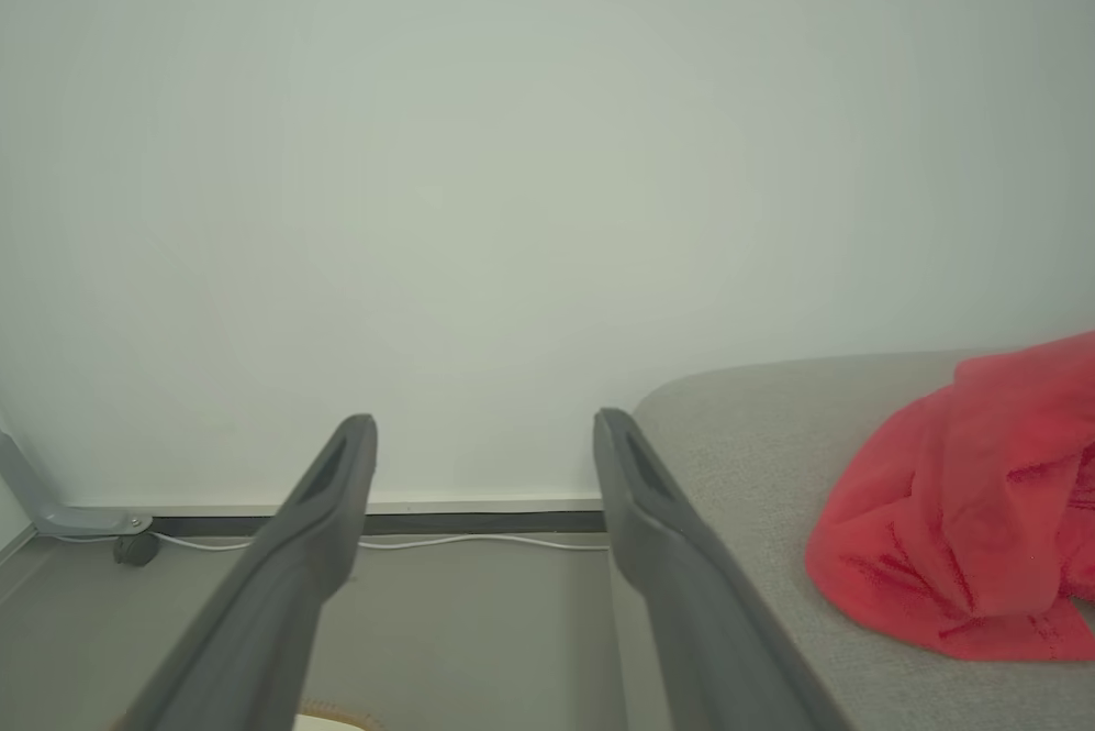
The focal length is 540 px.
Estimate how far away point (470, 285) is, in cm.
69.8
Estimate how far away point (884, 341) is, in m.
0.665
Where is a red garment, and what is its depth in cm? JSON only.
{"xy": [983, 523], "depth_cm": 21.8}
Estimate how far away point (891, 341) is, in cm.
66.4
